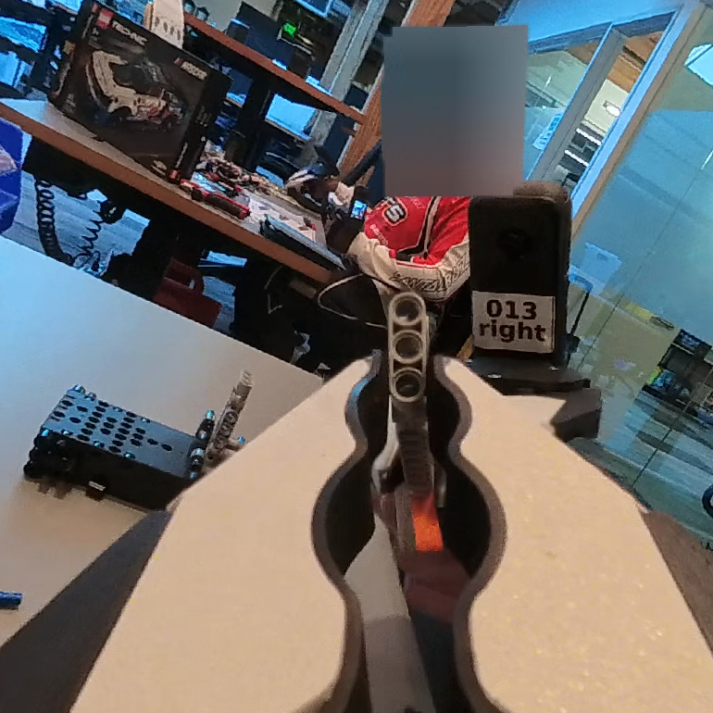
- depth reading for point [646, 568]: 0.081 m
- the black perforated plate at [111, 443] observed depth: 0.399 m
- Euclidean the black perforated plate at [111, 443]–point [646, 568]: 0.357 m
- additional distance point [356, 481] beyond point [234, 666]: 0.032 m
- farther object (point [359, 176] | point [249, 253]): point [359, 176]
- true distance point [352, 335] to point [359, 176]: 0.760 m
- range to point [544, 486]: 0.096 m
